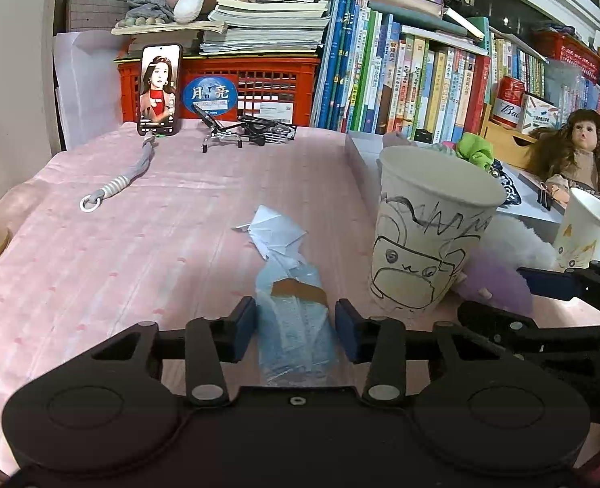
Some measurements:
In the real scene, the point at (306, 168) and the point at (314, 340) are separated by 0.26 metres, point to point.
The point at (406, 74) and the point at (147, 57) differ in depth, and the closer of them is the point at (147, 57).
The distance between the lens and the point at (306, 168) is 0.36 metres.
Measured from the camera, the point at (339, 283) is 0.20 metres away.
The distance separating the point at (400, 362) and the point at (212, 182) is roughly 0.28 metres.
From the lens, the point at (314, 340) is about 0.14 metres away.
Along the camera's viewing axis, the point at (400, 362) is 0.07 metres out.
